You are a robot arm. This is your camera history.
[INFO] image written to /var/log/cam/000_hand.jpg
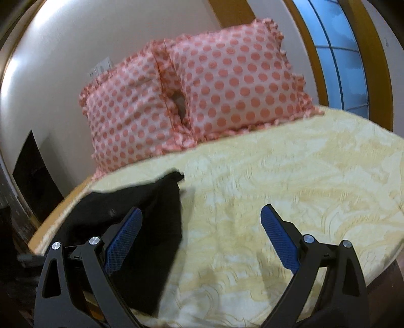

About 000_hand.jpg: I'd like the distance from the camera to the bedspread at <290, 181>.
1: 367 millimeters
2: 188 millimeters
2
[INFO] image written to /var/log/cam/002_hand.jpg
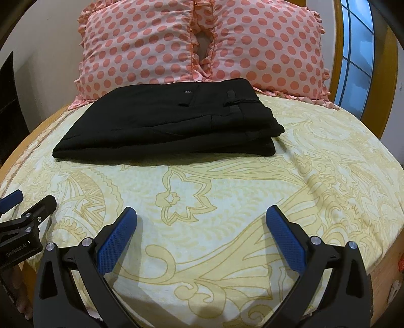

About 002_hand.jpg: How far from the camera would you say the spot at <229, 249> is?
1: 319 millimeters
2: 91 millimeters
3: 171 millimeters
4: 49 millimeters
2
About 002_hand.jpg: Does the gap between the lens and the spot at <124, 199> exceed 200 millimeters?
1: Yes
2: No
2
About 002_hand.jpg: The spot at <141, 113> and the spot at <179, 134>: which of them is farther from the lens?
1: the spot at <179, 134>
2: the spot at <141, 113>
2
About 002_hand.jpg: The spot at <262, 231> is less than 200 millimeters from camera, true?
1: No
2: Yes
2
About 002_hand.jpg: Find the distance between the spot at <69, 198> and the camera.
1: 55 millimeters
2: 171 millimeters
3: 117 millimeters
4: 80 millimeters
3
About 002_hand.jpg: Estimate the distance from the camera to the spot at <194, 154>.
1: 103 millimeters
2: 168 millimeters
2
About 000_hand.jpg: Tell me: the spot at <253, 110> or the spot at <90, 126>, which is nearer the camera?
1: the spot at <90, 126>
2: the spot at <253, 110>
2
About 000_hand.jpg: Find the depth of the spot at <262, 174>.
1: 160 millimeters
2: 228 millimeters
2
